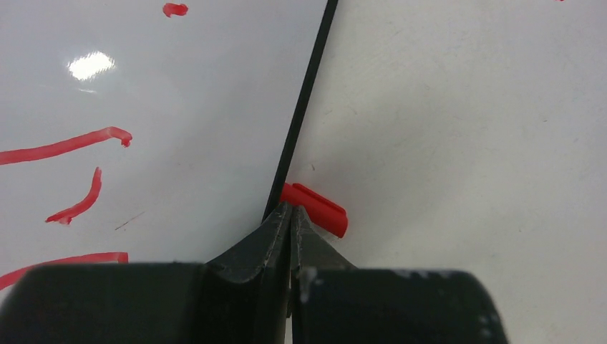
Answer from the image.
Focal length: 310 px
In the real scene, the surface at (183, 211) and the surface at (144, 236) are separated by 2.3cm, point to point.
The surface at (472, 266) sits 17.9cm from the camera.
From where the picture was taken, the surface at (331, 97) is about 16.8cm away.
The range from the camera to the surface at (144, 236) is 15.7cm.
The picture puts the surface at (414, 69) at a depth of 17.3cm.
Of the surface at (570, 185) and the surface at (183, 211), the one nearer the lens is the surface at (183, 211).
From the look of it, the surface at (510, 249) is 18.2cm from the camera.
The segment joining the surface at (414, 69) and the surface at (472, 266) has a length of 11.8cm.
